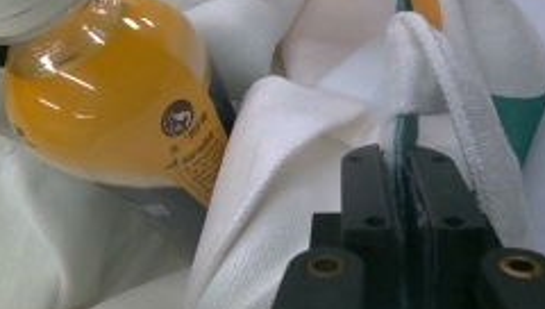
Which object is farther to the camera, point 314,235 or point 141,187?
point 141,187

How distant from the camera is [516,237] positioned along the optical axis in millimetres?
105

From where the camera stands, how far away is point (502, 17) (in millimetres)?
196

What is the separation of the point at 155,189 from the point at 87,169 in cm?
2.1

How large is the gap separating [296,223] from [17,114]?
3.35 inches

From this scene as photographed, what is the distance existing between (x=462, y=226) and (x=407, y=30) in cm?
6.8

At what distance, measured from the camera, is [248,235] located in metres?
0.109

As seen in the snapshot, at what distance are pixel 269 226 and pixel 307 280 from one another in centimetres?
4.3

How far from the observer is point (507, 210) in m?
0.104

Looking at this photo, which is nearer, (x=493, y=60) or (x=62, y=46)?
(x=62, y=46)

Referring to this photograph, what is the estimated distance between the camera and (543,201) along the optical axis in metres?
0.206

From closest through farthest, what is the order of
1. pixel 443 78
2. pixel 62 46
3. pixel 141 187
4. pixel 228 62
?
pixel 443 78
pixel 62 46
pixel 141 187
pixel 228 62

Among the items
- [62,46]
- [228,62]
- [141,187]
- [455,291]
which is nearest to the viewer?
[455,291]

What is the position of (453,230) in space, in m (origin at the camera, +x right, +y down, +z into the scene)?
(0.028, 0.012, 0.073)

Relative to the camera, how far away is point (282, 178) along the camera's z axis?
120mm

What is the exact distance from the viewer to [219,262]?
0.111m

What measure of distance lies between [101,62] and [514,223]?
0.362ft

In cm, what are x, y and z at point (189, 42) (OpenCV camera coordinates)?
(-2.3, -3.3, 15.0)

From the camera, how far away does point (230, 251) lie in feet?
0.360

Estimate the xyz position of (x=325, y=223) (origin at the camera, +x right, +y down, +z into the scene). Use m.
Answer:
(0.010, 0.012, 0.086)

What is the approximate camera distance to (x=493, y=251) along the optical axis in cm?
7.0

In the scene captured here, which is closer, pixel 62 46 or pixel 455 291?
pixel 455 291
